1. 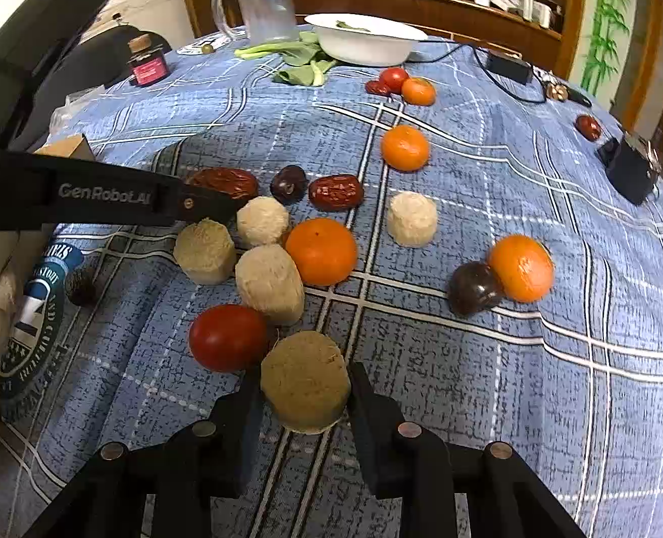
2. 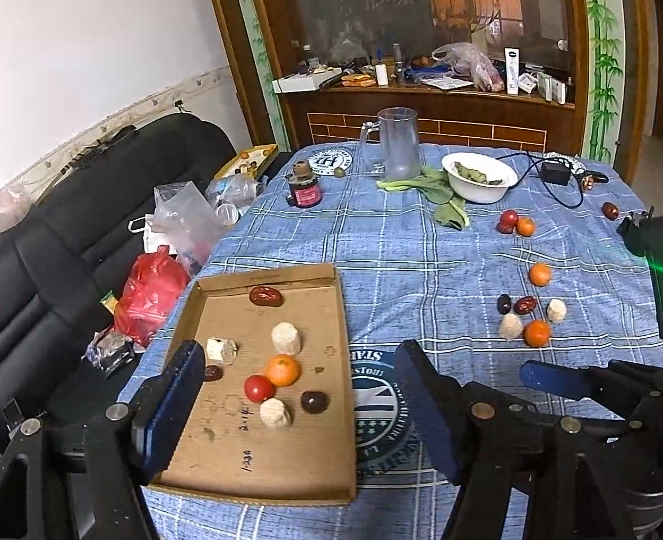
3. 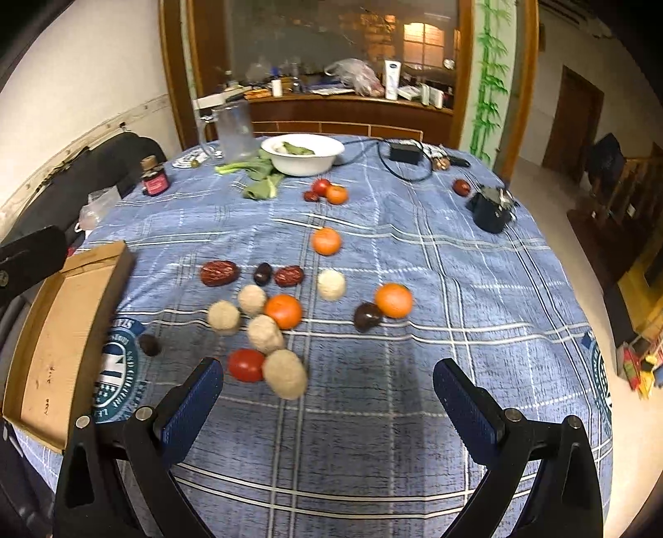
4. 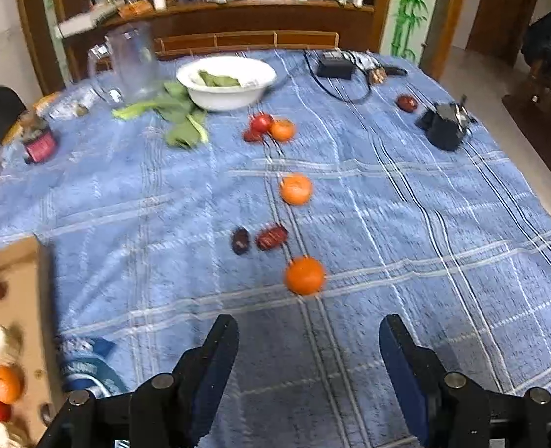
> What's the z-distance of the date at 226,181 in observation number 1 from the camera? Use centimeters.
~17.3 cm
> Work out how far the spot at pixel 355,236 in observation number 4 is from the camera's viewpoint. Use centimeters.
~29.6 cm
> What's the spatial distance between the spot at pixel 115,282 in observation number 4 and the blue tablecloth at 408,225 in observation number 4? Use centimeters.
~30.6 cm
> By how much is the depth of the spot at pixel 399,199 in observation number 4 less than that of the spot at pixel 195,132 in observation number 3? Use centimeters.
91.5 cm
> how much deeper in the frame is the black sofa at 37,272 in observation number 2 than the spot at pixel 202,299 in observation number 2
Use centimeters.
~28.3 cm
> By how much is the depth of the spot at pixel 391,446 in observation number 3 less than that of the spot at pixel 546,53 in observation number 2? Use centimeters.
64.0 cm
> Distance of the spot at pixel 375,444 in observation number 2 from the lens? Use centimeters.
~28.7 cm
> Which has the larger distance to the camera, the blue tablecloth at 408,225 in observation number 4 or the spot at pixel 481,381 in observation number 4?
the blue tablecloth at 408,225 in observation number 4
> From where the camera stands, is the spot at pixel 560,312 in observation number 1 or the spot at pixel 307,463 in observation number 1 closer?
the spot at pixel 307,463 in observation number 1
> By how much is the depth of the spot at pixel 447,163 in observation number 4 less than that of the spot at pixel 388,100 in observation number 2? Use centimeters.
68.0 cm
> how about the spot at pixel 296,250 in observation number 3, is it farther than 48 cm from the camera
nope
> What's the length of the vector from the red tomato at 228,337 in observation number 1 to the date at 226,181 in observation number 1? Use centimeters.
~10.4 cm
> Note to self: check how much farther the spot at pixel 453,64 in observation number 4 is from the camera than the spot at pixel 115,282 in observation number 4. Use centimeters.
~243.3 cm
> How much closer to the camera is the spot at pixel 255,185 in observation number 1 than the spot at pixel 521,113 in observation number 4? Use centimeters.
186.1 cm
